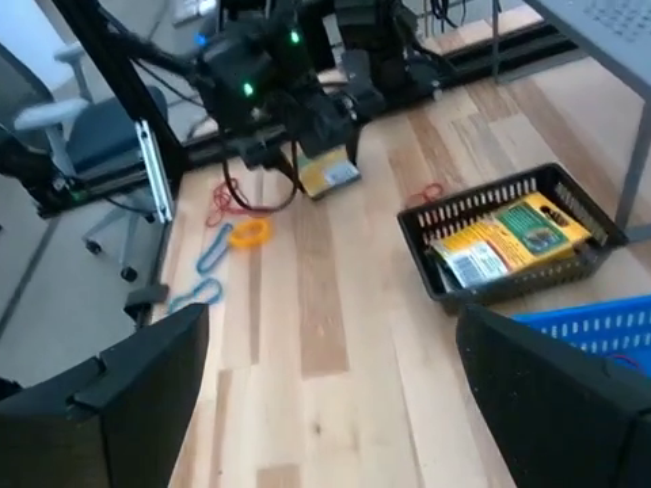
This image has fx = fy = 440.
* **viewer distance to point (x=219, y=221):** 600 millimeters.
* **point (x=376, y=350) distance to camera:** 408 millimeters.
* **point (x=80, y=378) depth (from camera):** 63 millimeters.
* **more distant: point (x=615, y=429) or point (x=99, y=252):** Point (x=99, y=252).
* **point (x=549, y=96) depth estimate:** 579 millimeters.
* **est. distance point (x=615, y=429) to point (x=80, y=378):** 77 millimeters.
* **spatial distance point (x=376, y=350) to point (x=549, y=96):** 409 millimeters.
